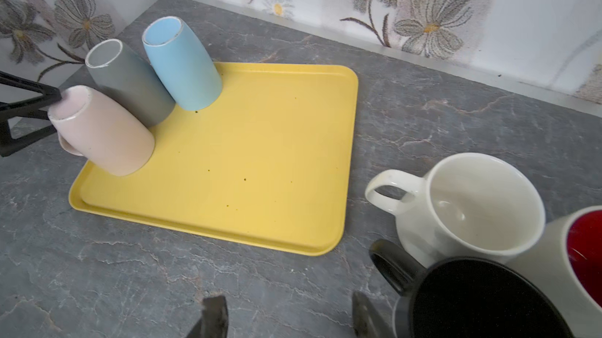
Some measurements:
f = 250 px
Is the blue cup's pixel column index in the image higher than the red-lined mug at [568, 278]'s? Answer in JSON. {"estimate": "no"}
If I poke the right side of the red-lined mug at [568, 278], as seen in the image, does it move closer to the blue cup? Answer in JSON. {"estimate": "yes"}
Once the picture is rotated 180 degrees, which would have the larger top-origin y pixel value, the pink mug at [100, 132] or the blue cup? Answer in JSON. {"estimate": "the blue cup"}
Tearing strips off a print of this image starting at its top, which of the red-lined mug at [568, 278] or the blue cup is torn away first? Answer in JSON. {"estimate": "the blue cup"}
